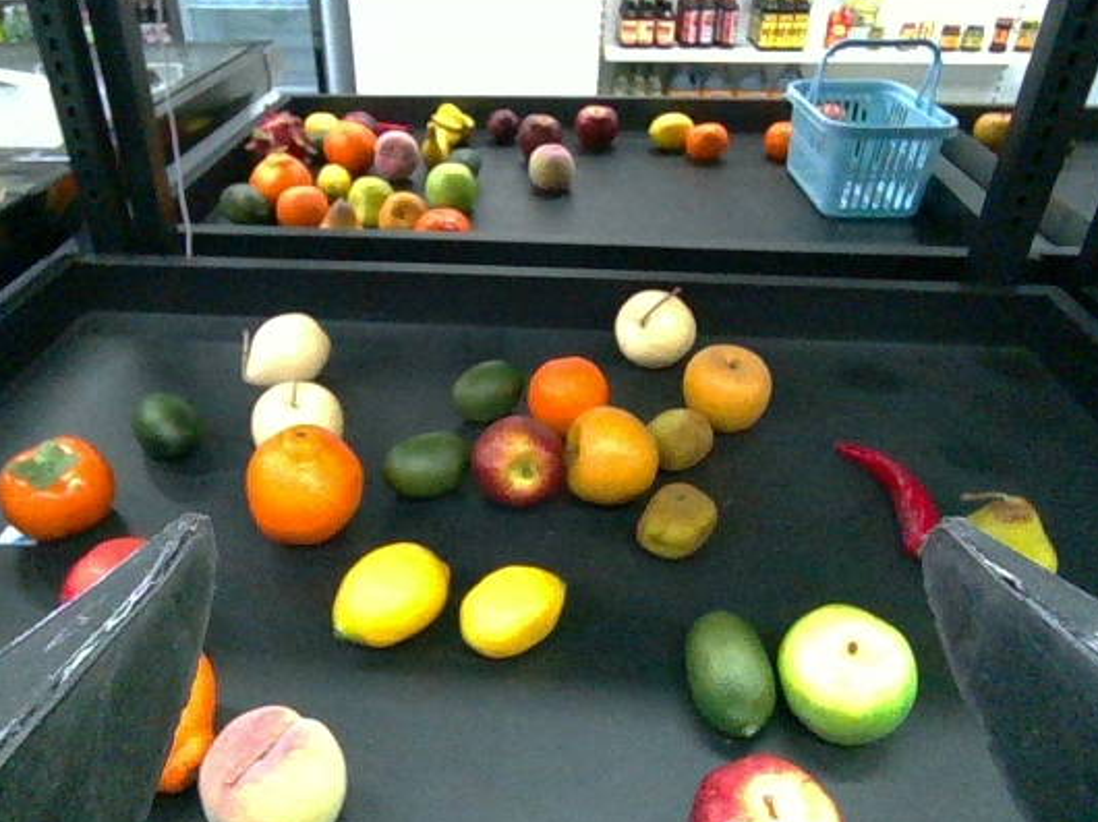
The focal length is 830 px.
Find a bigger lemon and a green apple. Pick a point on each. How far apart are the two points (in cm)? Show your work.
Bigger lemon: at (392, 595), depth ≈ 59.9 cm
Green apple: at (848, 667), depth ≈ 53.5 cm
Offset in the image plane ≈ 30.7 cm
Depth offset = 59.9 - 53.5 = 6.4 cm
Total distance = √(offset in the image plane² + depth offset²) = √(30.7² + 6.4²) = 31.4 cm
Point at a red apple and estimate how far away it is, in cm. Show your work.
Position in the image: (755, 802)
Opposite edges: (695, 801), (831, 801)
Span in pixels = 831 - 695 = 136 px
True span ≈ 7.4 cm
Distance = focal length · true span / span in pixels = 830 · 7.4 / 136 = 45.2 cm
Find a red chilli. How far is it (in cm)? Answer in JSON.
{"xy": [916, 508], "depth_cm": 72.5}
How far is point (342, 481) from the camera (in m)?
0.694
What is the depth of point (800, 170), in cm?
165.5
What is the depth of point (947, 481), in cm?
78.8
